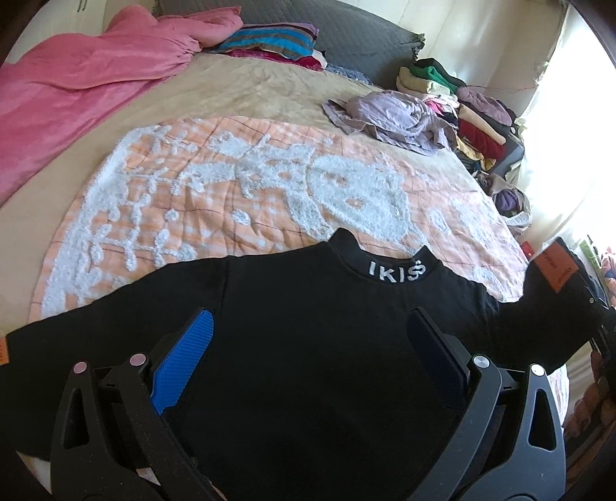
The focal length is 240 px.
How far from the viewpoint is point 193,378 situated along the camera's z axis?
0.434 feet

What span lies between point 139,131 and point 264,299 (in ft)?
1.06

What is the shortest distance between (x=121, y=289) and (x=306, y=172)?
0.29 metres

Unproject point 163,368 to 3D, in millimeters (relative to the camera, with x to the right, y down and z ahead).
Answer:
(-50, 43, 63)

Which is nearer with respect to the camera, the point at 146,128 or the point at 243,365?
the point at 243,365

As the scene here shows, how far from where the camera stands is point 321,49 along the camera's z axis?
1275 mm

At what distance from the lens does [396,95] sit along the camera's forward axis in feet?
2.50

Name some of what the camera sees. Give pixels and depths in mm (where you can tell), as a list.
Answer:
- bed (250, 96): 549 mm
- lilac garment (389, 115): 602 mm
- pink blanket (77, 88)
- orange cuff (2, 349)

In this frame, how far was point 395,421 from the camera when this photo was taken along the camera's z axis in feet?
0.49

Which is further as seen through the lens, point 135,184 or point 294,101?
point 294,101

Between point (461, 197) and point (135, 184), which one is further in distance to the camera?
point (461, 197)

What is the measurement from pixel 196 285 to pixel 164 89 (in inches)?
26.11

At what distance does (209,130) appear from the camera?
32.5 cm

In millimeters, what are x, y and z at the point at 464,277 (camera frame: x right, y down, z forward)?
(236, 49, 299)

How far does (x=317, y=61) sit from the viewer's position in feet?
3.79

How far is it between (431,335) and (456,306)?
0.23 meters

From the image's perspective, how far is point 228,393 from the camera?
13.3 cm

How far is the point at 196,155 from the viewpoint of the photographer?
30.6cm
